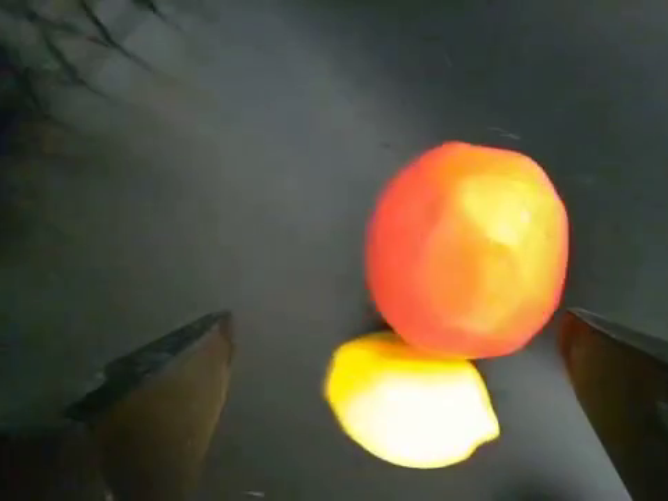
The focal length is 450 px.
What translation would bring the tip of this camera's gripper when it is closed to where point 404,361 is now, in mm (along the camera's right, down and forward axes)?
(11, 25, 69)

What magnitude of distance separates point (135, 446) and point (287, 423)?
17.7 cm

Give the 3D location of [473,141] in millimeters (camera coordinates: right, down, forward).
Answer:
(64, -50, 202)

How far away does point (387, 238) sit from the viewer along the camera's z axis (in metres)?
0.16

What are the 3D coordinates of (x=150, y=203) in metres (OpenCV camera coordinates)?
(-0.099, -0.025, 0.249)

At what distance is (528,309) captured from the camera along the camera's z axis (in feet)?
0.48

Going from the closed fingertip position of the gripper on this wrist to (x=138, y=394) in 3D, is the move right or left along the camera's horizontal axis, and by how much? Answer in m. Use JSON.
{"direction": "left", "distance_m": 0.046}

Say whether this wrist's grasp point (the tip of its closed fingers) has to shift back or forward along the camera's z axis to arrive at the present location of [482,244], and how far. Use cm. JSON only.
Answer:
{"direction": "forward", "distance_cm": 3.7}

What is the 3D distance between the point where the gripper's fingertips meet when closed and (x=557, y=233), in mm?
77

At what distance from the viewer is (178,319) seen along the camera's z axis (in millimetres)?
249

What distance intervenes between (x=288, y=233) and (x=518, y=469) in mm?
158

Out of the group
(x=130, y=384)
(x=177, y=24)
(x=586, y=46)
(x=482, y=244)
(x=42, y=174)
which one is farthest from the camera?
(x=42, y=174)

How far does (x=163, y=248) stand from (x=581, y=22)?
22.9 cm

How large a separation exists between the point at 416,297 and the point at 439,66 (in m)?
0.11

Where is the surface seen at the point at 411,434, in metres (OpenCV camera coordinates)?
(0.031, 0.073, 0.176)

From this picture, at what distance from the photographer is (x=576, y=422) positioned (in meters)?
0.20

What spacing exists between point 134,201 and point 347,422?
164mm

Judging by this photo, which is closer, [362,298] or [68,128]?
[362,298]

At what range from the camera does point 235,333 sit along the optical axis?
240 millimetres

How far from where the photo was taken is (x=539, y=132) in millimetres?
194

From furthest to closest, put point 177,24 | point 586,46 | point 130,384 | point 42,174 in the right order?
point 42,174
point 177,24
point 586,46
point 130,384

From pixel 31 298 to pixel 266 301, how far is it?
0.15 m

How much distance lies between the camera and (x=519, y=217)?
145mm

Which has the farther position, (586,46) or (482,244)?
(586,46)

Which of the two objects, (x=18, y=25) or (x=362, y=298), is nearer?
(x=362, y=298)

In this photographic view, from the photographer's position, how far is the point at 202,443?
0.09m

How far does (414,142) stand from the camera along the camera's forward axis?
0.687ft
